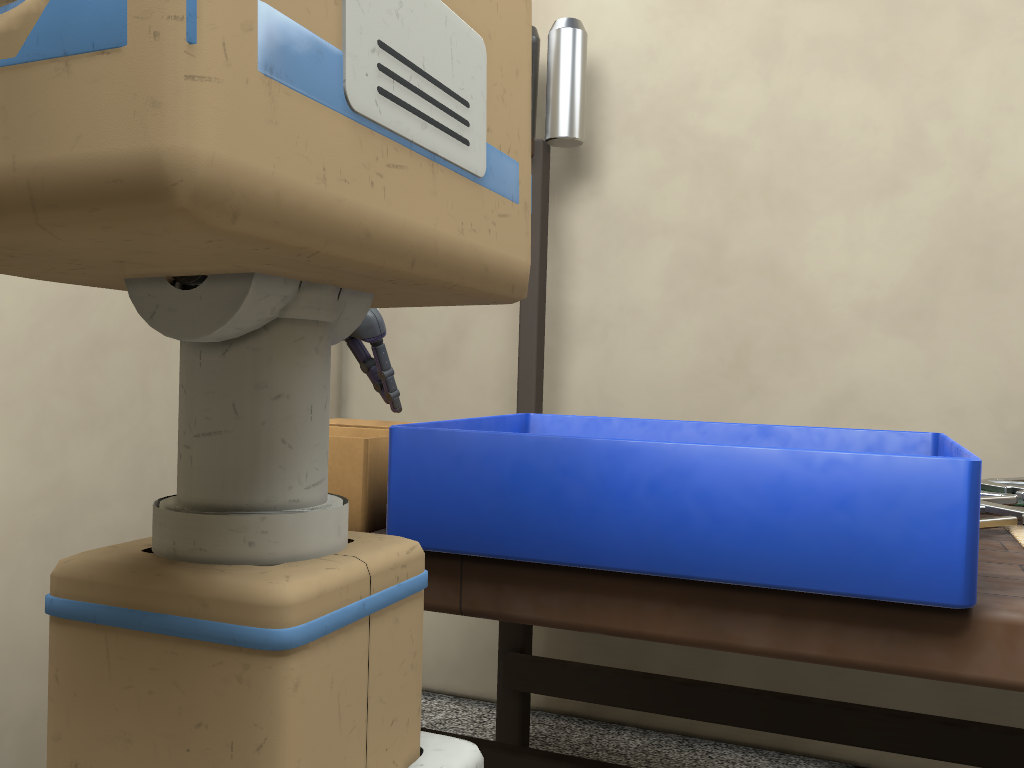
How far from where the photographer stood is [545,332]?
8.121 ft

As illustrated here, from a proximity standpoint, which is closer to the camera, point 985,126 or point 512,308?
point 985,126

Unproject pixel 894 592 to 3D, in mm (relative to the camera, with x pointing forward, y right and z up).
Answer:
(859, 359, -196)

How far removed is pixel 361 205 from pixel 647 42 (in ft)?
6.814

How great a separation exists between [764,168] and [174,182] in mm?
2085

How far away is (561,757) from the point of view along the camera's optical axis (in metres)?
1.587

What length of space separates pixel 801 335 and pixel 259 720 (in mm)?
1950

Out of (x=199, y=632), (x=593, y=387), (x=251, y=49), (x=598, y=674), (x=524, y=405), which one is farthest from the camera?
(x=593, y=387)

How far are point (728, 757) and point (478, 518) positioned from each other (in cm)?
154.7

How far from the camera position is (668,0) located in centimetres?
235.2

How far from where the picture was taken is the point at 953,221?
6.934 ft

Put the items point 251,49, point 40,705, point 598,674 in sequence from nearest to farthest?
point 251,49 → point 40,705 → point 598,674

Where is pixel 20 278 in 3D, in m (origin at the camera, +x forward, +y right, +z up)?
(1.673, -0.898, 0.193)

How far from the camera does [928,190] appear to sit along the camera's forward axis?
2132 mm

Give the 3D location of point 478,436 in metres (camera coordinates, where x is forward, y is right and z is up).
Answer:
(1.013, -0.037, -0.058)

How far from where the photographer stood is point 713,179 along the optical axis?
2312mm

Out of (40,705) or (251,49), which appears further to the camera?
(40,705)

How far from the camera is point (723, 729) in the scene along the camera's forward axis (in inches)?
90.79

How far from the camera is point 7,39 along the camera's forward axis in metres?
0.408

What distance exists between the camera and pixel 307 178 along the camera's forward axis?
1.480 feet

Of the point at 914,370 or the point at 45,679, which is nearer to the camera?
the point at 45,679

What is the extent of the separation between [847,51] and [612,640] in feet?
5.196

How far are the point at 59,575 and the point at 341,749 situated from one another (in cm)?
20.3
